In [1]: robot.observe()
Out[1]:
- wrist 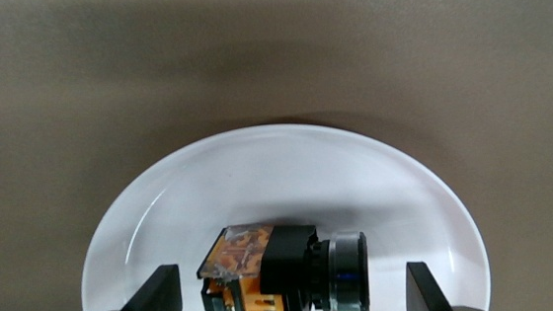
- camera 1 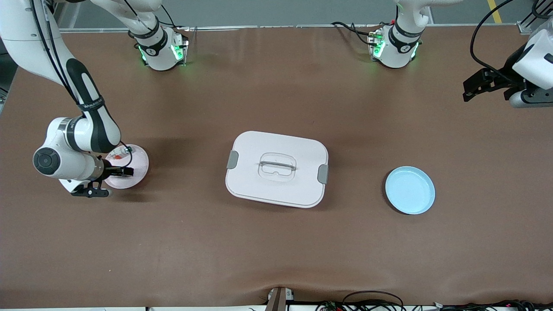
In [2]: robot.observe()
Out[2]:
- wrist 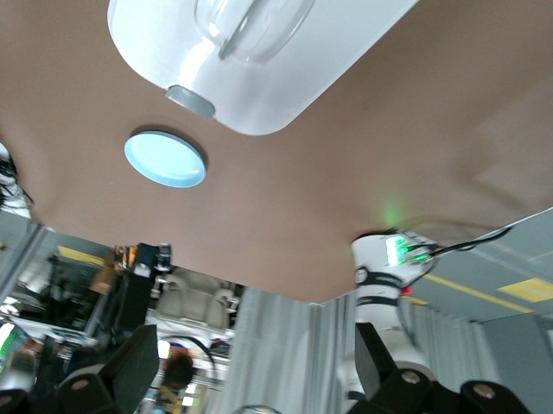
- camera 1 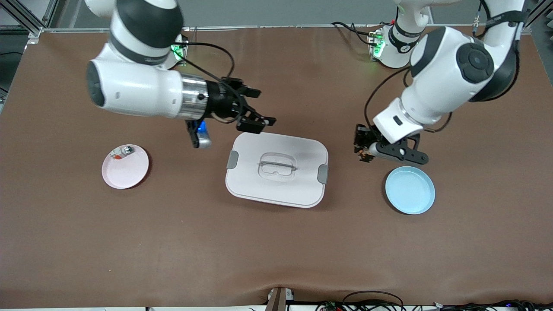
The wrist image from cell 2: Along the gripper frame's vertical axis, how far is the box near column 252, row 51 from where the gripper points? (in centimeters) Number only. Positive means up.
+20.7
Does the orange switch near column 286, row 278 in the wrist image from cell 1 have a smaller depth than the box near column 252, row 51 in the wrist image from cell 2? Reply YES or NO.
YES
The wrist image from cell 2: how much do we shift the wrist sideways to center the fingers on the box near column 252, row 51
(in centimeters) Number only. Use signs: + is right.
-1.6
